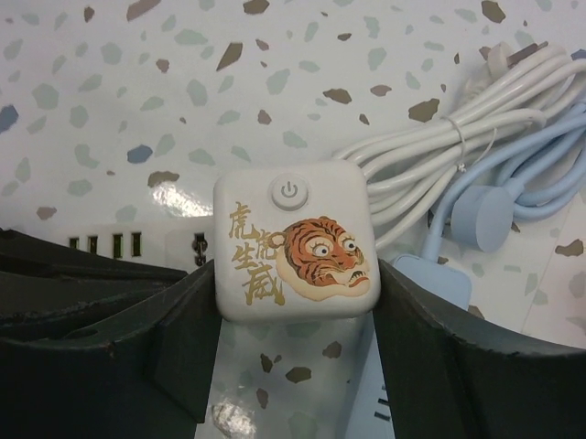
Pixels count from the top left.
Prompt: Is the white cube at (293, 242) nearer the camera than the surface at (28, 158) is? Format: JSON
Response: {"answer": true}

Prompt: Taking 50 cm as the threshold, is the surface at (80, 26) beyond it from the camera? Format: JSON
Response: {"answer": false}

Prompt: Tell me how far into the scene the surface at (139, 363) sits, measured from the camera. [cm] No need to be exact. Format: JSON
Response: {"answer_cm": 7}

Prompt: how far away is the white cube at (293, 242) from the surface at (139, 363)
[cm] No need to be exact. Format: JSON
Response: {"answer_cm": 6}

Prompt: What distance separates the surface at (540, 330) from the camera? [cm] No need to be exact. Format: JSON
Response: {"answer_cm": 21}

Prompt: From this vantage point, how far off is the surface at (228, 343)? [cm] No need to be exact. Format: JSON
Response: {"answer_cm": 20}

